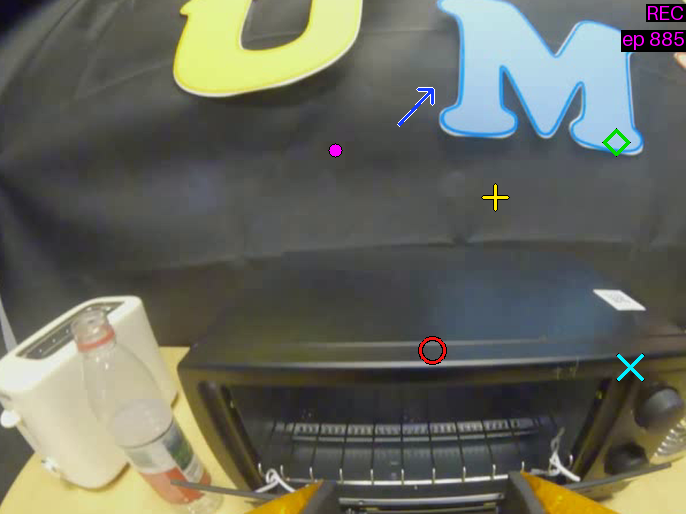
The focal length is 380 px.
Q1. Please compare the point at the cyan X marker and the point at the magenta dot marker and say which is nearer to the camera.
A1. point at the cyan X marker

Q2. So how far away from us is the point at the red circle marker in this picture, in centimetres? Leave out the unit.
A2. 18.9

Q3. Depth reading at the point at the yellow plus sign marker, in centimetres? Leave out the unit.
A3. 49.0

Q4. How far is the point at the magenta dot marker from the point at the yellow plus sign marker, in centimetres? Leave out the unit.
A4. 23.7

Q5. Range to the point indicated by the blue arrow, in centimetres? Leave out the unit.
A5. 46.3

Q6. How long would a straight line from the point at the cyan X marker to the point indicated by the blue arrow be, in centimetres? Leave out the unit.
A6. 46.4

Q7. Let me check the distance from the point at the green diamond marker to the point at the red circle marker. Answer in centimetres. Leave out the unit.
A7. 52.8

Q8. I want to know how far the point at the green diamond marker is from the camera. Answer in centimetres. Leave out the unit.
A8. 44.0

